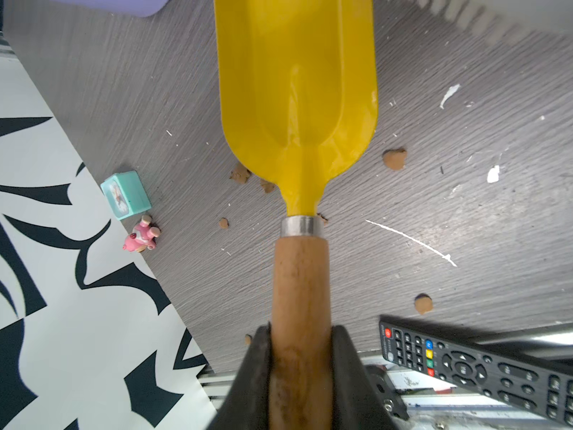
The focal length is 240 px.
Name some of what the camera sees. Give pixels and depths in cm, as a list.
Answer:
- yellow hand trowel [299, 94]: 9.3 cm

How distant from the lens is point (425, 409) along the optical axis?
0.241 metres

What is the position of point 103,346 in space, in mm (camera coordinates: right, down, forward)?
(-310, 208, 428)

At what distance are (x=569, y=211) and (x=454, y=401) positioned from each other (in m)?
0.185

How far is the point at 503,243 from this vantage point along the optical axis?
16.7cm

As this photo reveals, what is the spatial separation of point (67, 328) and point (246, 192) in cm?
38.9

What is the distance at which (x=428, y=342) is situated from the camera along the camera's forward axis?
20.5 cm

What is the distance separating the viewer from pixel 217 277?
13.90 inches

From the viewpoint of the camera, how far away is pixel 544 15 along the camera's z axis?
0.123 metres

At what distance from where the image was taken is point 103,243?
477 millimetres

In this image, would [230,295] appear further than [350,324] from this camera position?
Yes

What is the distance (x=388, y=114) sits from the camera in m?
0.177

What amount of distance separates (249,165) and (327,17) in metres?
0.062

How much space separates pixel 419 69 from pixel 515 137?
0.242 feet

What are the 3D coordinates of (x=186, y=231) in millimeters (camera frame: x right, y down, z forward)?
(-144, 22, 355)

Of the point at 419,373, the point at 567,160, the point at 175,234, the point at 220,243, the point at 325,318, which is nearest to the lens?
the point at 325,318

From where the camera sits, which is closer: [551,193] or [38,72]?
[551,193]

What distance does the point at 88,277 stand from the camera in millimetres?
447
